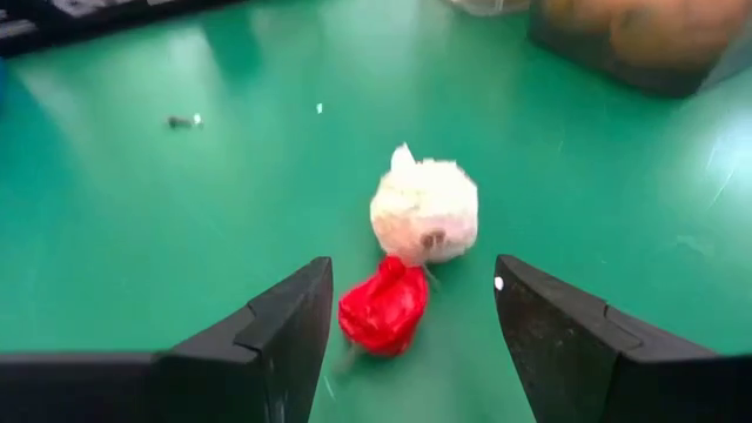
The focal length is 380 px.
Input: If this photo were rotated 180 degrees, which would then sit nearer the bottom edge, the garlic bulb or the chili at pixel (384,308)?
Output: the garlic bulb
Input: Sorting the garlic bulb and the chili at pixel (384,308) by pixel row counted from the top, smallest first, which ends up first in the list: the chili at pixel (384,308) or the garlic bulb?
Output: the garlic bulb
